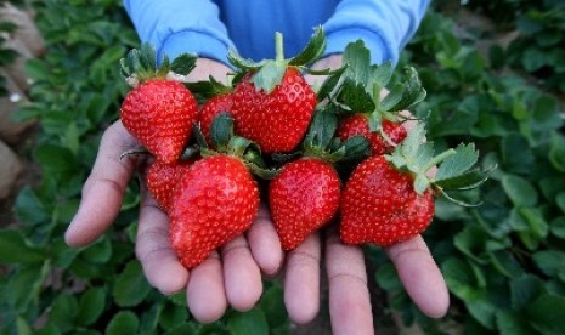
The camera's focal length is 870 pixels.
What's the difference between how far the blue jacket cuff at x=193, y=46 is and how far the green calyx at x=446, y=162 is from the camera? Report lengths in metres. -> Around 0.111m
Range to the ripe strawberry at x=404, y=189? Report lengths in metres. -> Around 0.348m
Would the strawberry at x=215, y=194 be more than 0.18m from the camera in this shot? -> Yes
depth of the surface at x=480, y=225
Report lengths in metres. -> Around 0.486m
